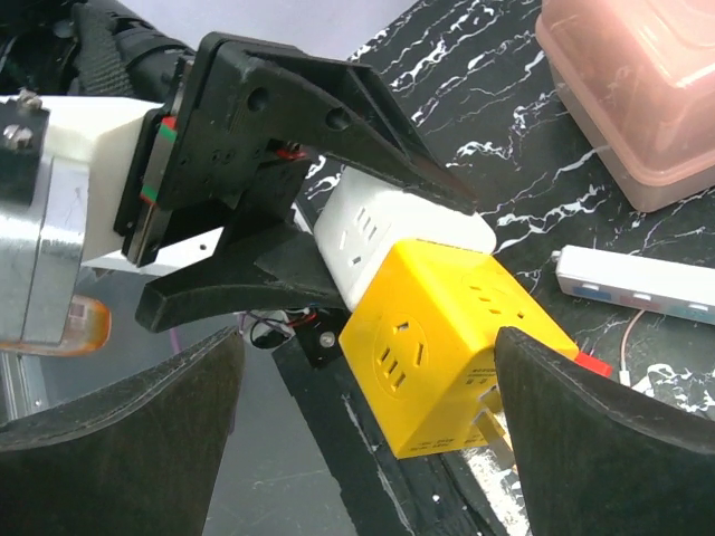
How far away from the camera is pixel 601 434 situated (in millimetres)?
78

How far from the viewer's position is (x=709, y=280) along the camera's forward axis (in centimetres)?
37.4

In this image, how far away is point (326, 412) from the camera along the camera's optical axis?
56.7 centimetres

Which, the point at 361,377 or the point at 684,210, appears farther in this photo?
the point at 684,210

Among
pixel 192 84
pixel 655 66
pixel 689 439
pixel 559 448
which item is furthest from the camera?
pixel 655 66

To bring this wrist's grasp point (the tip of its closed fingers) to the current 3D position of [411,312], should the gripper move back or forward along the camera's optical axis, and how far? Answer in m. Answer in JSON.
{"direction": "forward", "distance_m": 0.025}

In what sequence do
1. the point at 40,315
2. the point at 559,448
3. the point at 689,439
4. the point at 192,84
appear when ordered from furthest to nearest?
the point at 192,84
the point at 40,315
the point at 559,448
the point at 689,439

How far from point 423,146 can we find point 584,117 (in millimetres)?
368

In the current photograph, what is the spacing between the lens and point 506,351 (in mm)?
133

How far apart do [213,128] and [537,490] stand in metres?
0.142

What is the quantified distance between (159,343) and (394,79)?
1.635 ft

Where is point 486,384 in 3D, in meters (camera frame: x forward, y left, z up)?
(0.163, -0.044, -0.040)

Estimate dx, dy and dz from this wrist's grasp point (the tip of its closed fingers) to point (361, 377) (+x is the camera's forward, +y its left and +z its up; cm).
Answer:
(4.5, 0.2, -2.3)

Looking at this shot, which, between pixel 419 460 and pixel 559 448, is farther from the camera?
pixel 419 460

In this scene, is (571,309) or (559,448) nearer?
(559,448)

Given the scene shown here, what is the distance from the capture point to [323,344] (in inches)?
23.27

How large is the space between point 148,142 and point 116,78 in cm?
5.1

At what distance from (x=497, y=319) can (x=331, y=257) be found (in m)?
0.086

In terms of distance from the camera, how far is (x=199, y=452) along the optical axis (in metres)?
0.112

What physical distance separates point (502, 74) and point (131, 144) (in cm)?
55.0

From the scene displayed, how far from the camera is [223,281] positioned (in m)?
0.200

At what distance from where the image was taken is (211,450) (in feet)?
0.395

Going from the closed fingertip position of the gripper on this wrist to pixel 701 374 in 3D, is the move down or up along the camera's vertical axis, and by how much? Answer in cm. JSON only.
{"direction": "down", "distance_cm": 7.7}

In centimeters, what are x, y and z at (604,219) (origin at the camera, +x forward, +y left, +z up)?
(50.1, -26.2, 5.1)

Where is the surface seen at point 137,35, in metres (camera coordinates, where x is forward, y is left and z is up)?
(0.197, 0.088, 0.094)

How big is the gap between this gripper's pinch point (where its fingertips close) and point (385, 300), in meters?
0.039

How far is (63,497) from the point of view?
6.3 cm
